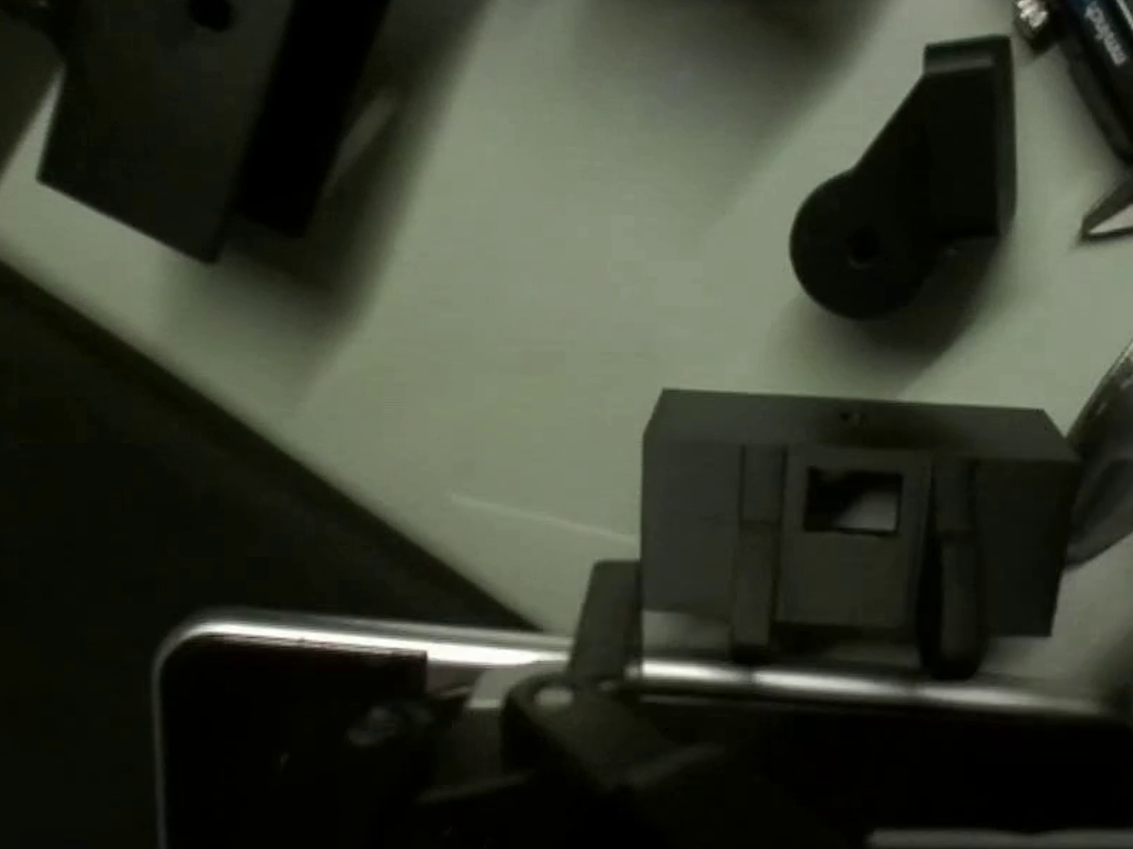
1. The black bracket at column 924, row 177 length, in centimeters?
Probably 4.5 cm.
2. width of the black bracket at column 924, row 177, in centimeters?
It measures about 2.5 cm.
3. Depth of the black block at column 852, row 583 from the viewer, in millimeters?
The black block at column 852, row 583 sits about 159 mm away.
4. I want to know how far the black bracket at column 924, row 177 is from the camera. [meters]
It's about 0.163 m away.
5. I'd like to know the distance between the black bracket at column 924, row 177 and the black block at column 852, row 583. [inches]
I'd say 2.5 in.
